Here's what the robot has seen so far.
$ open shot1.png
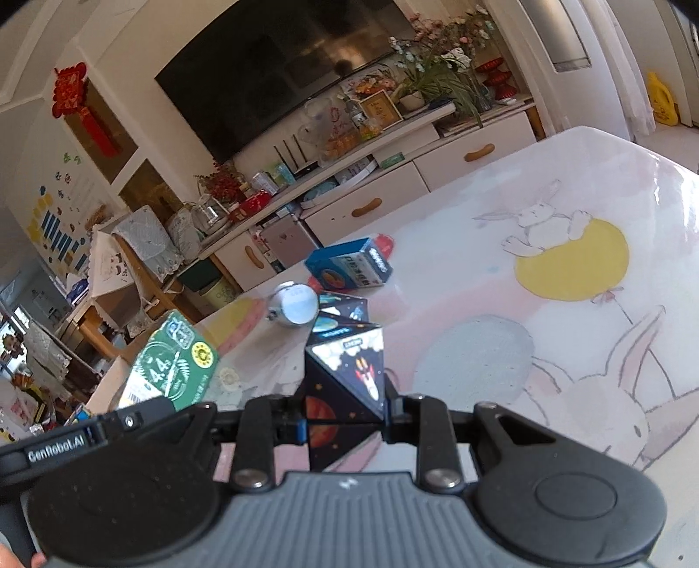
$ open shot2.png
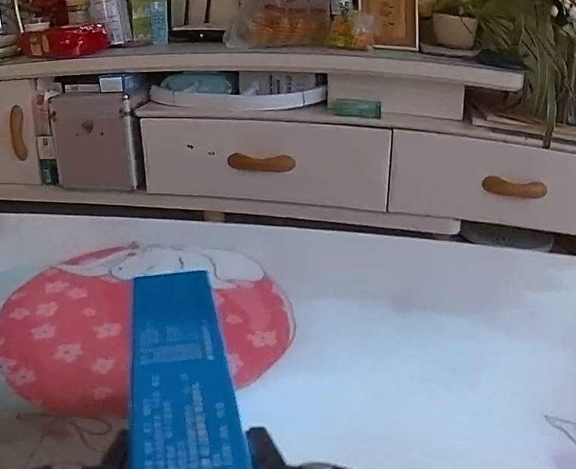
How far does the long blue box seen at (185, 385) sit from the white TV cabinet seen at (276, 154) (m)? 1.10
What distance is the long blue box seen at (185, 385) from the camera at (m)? 0.12
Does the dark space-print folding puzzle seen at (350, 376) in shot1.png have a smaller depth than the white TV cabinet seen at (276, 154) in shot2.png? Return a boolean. true
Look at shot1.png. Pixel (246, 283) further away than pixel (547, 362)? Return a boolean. true
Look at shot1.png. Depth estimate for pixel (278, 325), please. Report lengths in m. 0.44
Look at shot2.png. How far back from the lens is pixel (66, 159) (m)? 1.27
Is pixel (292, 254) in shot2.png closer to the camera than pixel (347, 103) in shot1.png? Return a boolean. true
